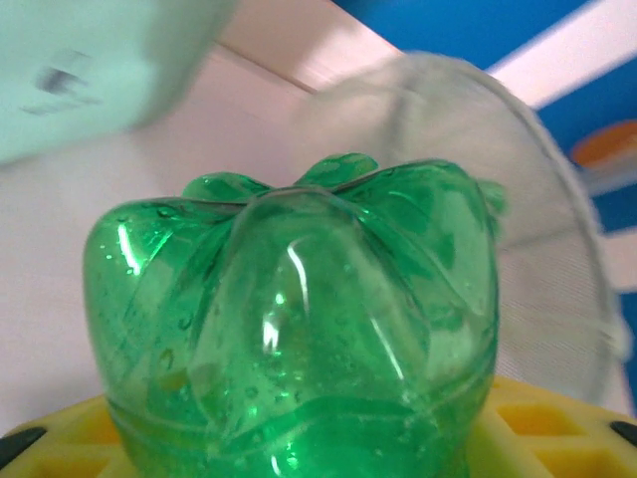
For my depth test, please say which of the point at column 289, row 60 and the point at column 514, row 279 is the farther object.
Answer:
My answer is the point at column 289, row 60.
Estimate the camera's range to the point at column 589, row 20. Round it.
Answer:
Its depth is about 0.50 m.
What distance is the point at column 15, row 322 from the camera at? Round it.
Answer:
Its depth is about 0.32 m.
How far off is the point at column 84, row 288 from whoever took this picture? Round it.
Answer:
Somewhere near 0.34 m.
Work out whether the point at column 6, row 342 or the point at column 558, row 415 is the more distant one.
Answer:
It's the point at column 6, row 342.
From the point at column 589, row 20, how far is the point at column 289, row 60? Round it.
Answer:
~0.40 m
